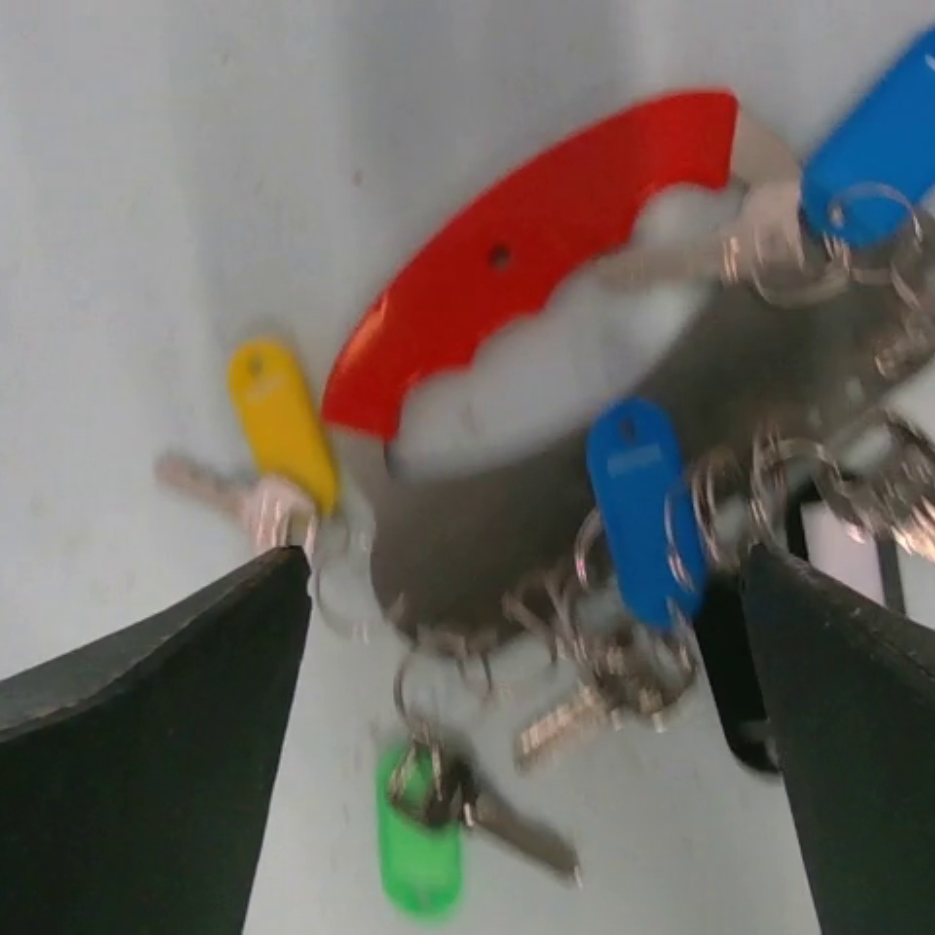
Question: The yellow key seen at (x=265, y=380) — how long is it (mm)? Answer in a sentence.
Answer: The estimated length of the yellow key seen at (x=265, y=380) is 40 mm.

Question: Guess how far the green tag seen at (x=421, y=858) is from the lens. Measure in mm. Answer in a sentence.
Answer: The green tag seen at (x=421, y=858) is at a depth of 217 mm.

